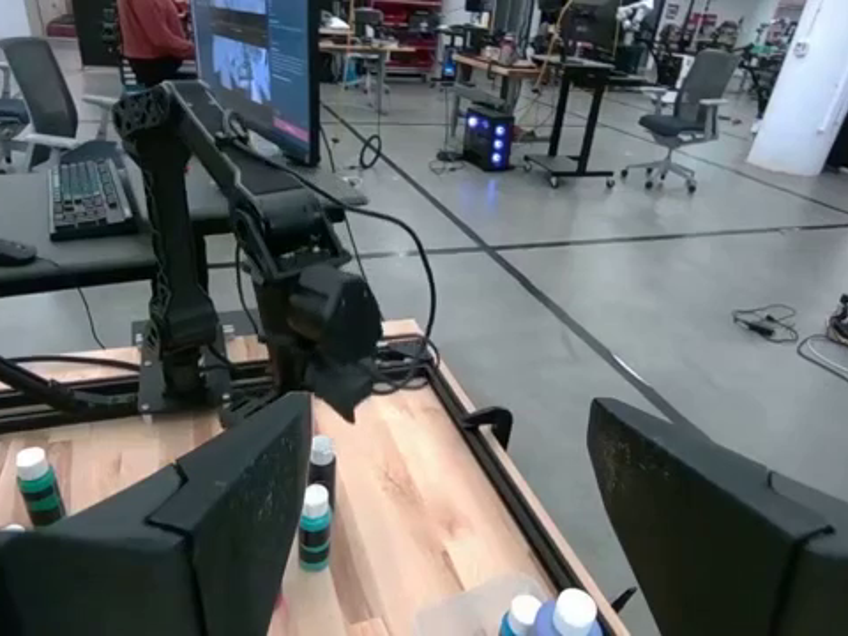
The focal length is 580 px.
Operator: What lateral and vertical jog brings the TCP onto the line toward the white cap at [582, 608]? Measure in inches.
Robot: right 4.8 and down 11.2
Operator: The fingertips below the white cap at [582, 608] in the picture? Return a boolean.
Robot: False
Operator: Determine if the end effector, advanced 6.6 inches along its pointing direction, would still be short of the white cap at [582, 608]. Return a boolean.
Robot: True
